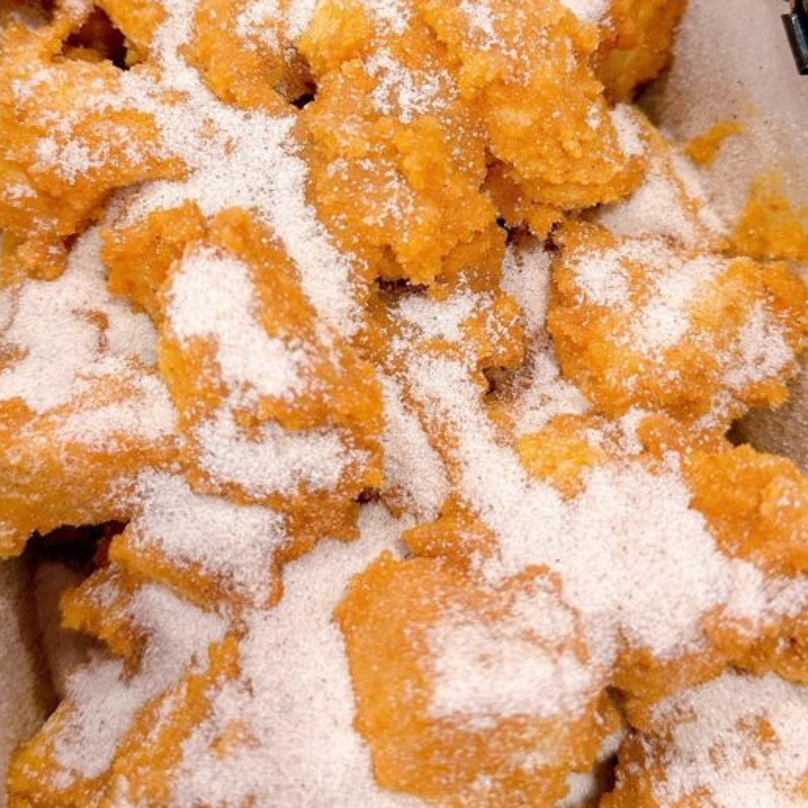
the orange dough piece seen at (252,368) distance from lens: 163 mm
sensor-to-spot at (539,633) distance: 158 mm
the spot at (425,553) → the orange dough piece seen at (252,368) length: 30 mm
